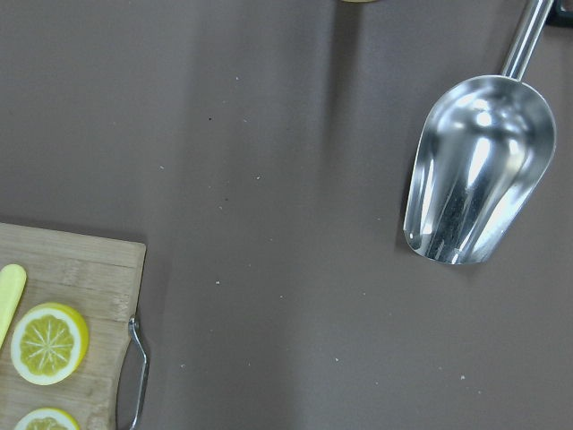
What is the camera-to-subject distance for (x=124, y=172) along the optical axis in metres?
0.365

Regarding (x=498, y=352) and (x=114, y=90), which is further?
(x=114, y=90)

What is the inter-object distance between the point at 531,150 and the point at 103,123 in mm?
356

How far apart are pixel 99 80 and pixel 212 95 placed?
10.5cm

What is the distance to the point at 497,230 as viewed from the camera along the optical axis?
0.320m

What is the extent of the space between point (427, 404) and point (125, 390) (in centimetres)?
25.0

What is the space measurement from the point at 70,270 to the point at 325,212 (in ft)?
0.715

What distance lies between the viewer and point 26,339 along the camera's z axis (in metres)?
0.324

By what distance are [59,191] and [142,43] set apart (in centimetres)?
15.2

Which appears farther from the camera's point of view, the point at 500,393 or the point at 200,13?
the point at 200,13

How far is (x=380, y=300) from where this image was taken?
0.345 m

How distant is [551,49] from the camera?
0.357 meters

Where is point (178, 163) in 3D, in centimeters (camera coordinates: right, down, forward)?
(-9.6, -4.4, 36.4)

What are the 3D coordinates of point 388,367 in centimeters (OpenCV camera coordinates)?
(8.3, 12.7, 34.0)

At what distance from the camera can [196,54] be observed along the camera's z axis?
1.221ft

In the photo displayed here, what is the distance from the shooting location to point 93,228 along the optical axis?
36.2 centimetres

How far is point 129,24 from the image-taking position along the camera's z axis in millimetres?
378

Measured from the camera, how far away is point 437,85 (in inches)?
14.15

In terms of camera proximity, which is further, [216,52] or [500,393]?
[216,52]

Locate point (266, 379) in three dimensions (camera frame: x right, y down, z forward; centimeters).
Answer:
(-1.8, 13.8, 34.4)

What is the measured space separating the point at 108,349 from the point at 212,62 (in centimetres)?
26.0
